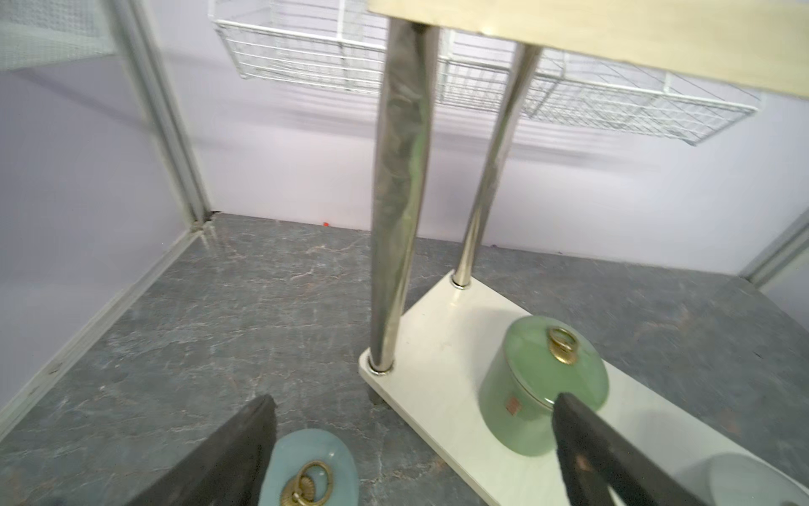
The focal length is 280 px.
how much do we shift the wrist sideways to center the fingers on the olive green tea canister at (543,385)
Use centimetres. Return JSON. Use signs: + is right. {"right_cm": 10}
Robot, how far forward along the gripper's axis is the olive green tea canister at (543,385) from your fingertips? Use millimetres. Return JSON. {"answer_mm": 78}
